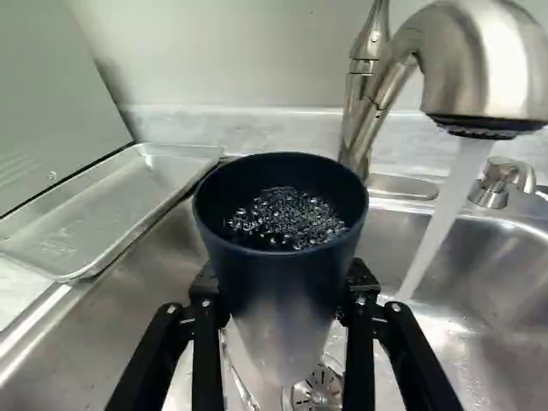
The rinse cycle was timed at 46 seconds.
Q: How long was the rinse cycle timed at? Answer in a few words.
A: 46 seconds
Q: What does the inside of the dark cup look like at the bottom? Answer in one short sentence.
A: It is dotted with shiny droplets or bubbles.
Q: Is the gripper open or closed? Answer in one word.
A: Closed
Q: distance from camera to the spot at pixel (101, 163)?
A: Maybe 39 centimeters.
Q: Does the spot at pixel (330, 265) or the sink located at (129, 303) sit farther from the camera?
A: the sink located at (129, 303)
Q: Depth estimate for the spot at pixel (106, 360), please.
A: I'd say 23 centimeters.
Q: Let me check the distance from the sink located at (129, 303) to the spot at pixel (353, 64).
A: My estimate is 41 centimeters.
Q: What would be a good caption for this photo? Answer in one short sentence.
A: A robotic gripper holds a dark cup over a metal sink while the tap runs.
